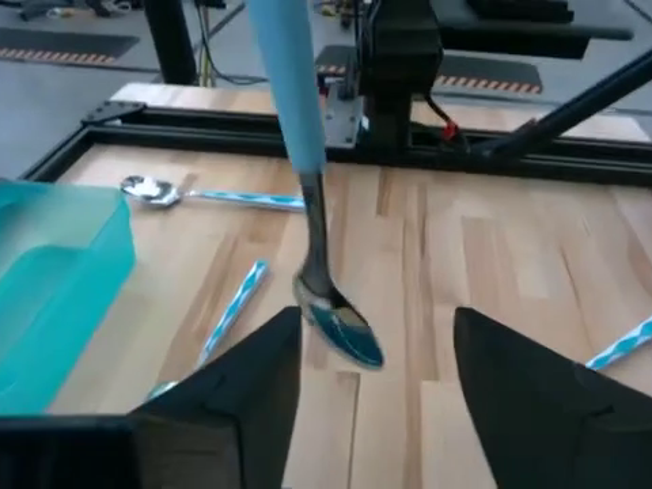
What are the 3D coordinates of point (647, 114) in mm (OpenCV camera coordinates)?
(1846, -745, 2453)

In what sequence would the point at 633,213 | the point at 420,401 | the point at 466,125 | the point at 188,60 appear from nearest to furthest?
the point at 420,401
the point at 633,213
the point at 466,125
the point at 188,60

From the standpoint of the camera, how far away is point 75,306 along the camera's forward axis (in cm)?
31.7

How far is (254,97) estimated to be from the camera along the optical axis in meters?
0.64

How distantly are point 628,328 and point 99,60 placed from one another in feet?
11.13

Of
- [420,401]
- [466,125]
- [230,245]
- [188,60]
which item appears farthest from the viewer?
[188,60]

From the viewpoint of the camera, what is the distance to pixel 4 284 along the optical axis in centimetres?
38.2

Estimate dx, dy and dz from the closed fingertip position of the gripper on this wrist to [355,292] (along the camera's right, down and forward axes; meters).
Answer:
(0.012, 0.021, 0.269)

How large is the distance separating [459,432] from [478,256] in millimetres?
177

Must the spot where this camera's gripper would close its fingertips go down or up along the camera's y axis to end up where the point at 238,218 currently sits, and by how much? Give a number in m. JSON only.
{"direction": "up", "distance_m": 0.047}

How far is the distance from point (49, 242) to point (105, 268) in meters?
0.11

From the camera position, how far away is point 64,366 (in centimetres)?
31.3

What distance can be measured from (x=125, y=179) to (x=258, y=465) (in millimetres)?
462

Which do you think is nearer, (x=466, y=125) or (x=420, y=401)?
(x=420, y=401)

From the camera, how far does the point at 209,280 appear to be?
0.39 meters

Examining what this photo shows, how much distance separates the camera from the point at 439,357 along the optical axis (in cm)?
32.9

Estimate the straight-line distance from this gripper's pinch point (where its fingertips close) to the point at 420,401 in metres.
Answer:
0.22

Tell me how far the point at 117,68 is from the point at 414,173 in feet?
9.65

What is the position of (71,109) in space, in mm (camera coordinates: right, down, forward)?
(-1400, -744, 2454)

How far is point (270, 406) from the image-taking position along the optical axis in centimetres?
7.4

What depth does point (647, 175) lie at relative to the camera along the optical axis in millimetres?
486

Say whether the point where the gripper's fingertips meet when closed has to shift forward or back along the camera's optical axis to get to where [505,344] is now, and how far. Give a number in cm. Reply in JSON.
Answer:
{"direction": "back", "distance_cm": 2.7}

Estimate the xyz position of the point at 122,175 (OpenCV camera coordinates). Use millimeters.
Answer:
(-231, -78, 507)

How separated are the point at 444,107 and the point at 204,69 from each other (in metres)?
0.62

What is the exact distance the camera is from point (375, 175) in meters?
0.51

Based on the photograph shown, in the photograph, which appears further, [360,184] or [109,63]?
[109,63]
